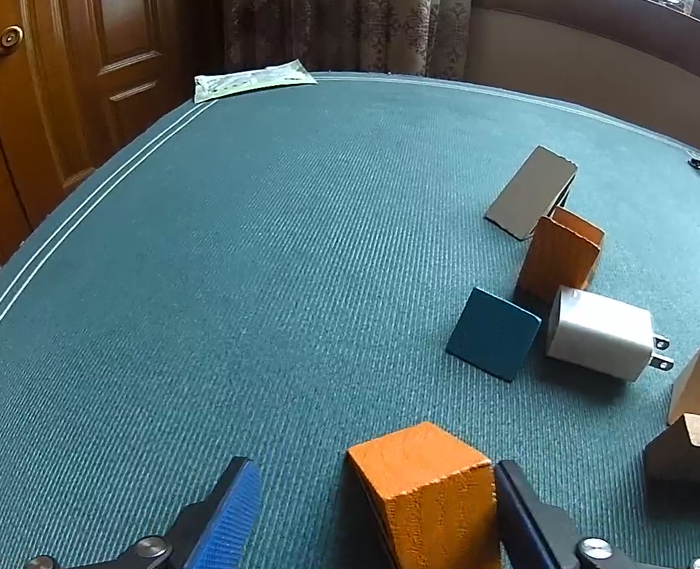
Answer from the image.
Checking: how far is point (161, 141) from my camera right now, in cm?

approximately 33.5 cm

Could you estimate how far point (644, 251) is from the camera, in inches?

approximately 8.4 in

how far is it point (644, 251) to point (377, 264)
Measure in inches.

approximately 6.8 in

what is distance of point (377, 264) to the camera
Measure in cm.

approximately 19.4 cm

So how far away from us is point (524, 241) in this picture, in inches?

approximately 8.4 in

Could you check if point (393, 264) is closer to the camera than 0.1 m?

no

